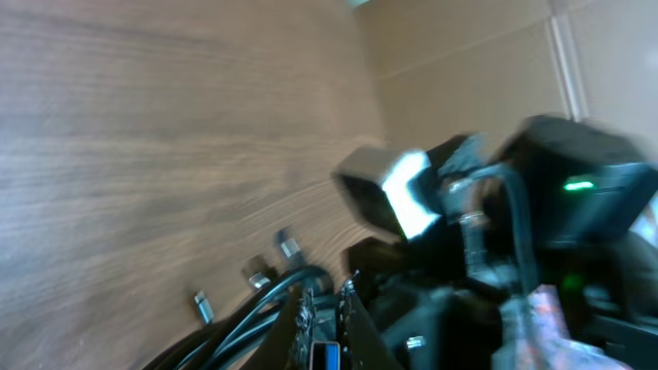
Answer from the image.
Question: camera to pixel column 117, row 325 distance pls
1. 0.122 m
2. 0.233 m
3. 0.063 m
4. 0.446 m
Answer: 2. 0.233 m

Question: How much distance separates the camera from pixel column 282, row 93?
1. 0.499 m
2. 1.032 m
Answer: 1. 0.499 m

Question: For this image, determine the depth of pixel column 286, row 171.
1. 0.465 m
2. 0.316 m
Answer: 1. 0.465 m

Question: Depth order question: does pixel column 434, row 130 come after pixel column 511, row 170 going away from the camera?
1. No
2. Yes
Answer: 2. Yes

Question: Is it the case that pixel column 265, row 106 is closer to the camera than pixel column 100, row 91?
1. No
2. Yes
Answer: 1. No

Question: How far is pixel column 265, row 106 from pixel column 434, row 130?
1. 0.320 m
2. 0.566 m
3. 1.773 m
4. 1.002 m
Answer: 2. 0.566 m

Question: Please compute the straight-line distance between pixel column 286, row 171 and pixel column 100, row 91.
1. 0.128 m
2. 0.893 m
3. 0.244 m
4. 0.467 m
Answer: 3. 0.244 m

